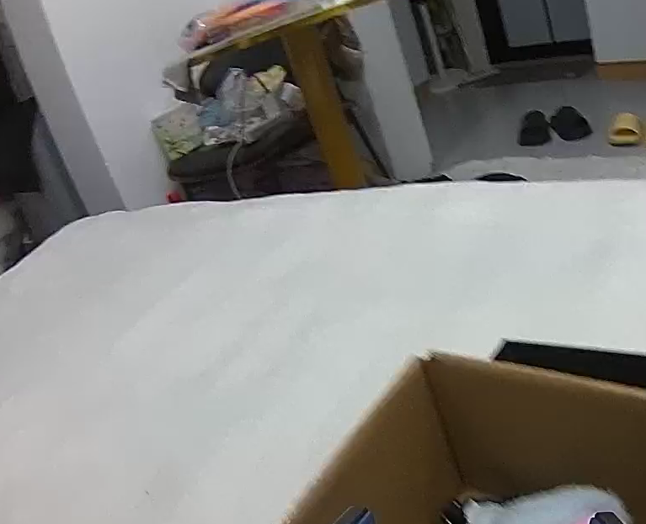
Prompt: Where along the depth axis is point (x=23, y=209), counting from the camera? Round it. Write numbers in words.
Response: two hundred seventeen centimetres

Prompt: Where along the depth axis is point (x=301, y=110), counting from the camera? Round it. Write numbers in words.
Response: one hundred forty-nine centimetres

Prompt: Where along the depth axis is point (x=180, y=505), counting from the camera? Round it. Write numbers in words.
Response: thirty-nine centimetres

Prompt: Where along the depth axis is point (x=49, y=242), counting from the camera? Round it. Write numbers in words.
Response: one hundred twenty-three centimetres

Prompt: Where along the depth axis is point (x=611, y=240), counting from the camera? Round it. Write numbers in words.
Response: forty-nine centimetres

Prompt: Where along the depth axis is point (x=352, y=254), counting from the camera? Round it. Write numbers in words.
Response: sixty-three centimetres

